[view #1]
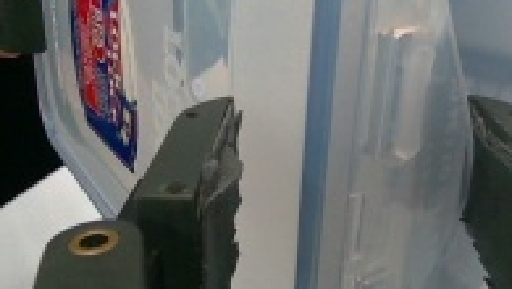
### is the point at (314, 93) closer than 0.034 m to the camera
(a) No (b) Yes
a

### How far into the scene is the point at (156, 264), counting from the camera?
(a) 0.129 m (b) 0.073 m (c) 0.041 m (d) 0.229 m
b

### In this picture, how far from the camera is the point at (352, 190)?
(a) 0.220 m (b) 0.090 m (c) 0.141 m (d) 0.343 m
b

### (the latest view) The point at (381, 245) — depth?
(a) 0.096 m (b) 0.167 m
a

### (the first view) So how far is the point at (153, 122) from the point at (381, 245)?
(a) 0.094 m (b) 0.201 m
a

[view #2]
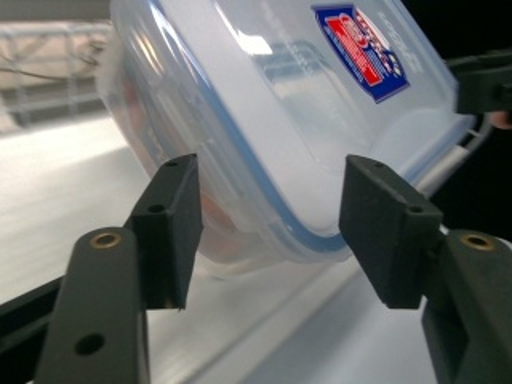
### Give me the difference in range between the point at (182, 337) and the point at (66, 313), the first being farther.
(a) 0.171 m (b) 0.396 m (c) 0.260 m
c

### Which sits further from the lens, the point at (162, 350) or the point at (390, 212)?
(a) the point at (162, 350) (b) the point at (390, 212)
a

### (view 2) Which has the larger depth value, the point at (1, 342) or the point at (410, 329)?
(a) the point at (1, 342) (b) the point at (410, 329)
b

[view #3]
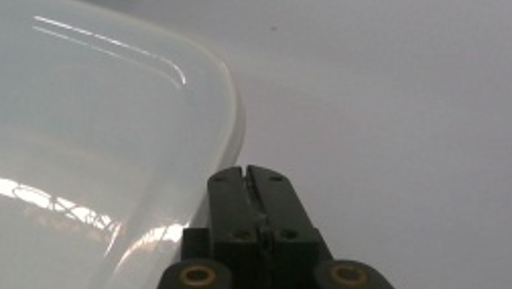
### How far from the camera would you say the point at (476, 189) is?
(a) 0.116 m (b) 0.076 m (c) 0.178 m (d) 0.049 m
c

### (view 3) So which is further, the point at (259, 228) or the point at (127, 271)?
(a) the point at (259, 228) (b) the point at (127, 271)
b

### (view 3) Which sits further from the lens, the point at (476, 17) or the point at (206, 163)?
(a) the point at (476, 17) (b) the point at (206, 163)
a

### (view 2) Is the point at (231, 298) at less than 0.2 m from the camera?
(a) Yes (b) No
b

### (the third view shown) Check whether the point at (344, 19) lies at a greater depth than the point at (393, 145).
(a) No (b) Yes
b

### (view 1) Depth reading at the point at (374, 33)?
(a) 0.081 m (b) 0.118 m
a

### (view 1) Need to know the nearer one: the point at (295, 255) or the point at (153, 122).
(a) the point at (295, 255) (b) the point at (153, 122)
a

